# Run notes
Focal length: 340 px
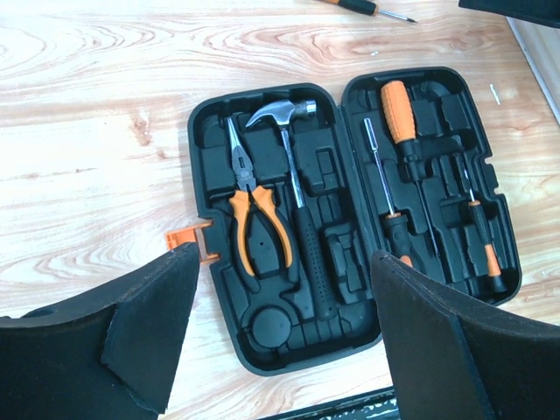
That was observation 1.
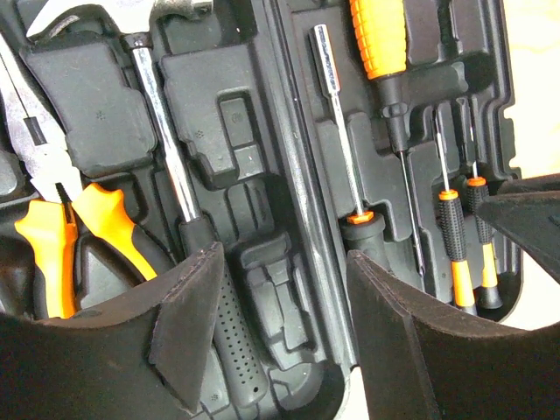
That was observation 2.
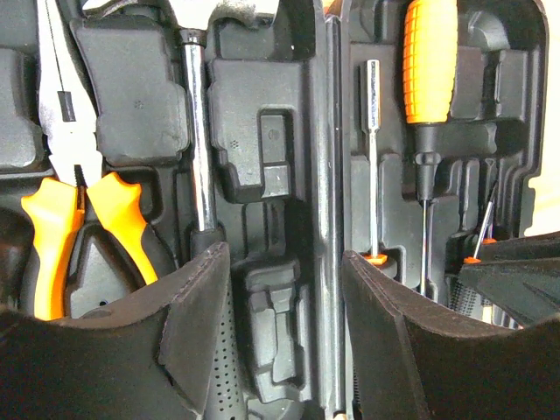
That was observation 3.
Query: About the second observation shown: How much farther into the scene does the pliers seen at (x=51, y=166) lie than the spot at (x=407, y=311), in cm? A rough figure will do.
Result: 5 cm
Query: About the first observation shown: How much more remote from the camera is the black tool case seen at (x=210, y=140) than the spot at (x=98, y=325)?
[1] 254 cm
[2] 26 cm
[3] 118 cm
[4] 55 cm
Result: 2
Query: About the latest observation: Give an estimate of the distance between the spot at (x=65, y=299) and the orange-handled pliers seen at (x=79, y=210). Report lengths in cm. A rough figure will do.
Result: 4 cm
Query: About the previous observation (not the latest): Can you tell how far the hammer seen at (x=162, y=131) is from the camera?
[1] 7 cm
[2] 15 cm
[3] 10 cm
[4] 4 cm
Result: 2
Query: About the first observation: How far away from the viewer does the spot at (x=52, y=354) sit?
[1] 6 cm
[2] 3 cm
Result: 1
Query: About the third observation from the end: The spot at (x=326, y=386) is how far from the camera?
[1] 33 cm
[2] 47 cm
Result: 1
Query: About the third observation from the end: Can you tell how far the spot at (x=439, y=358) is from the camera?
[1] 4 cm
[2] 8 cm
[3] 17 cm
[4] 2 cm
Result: 2
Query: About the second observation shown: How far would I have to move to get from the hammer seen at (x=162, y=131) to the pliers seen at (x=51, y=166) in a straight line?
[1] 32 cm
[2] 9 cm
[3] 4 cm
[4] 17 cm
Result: 3
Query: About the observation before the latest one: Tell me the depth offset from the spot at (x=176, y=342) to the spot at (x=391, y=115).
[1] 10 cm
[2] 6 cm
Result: 1
